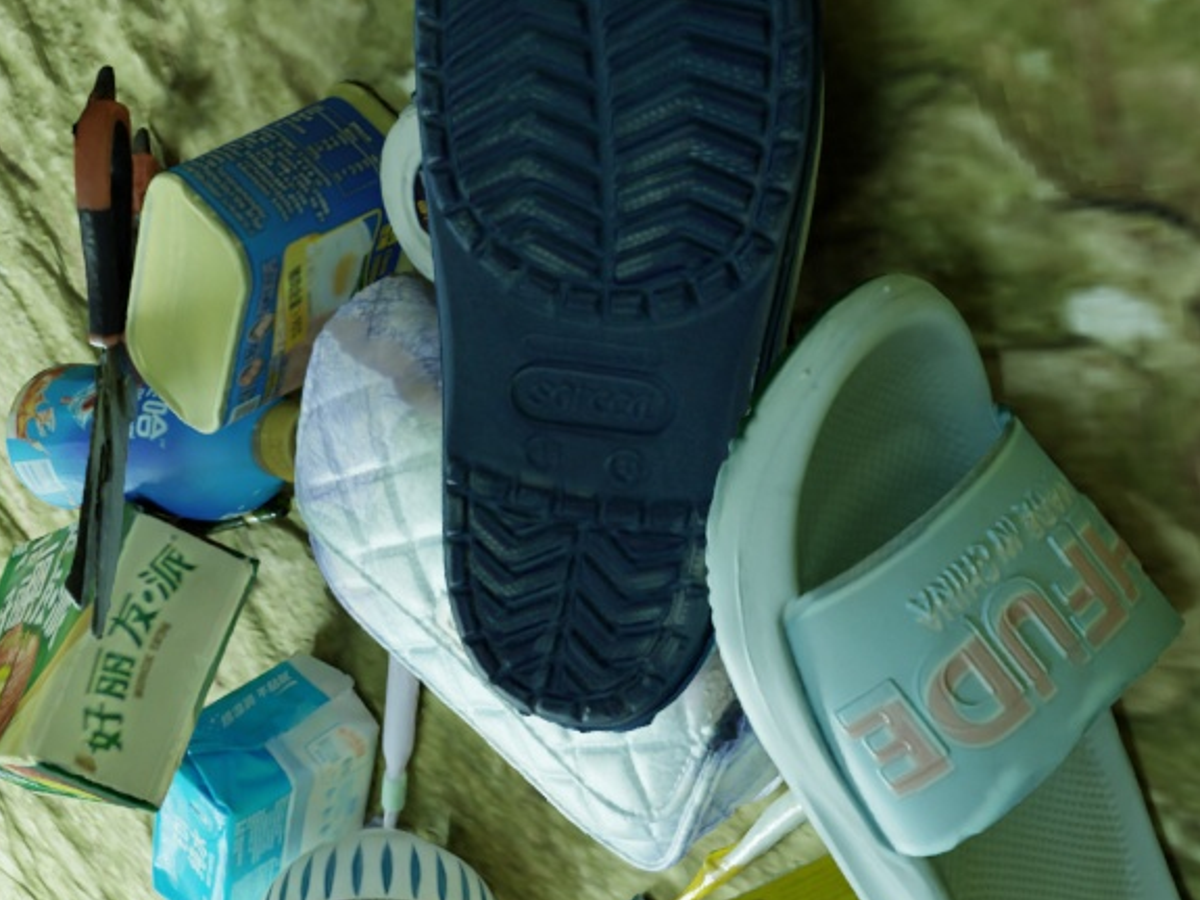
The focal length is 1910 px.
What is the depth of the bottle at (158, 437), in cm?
77.6
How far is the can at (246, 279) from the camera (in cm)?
65.5
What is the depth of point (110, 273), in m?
0.68
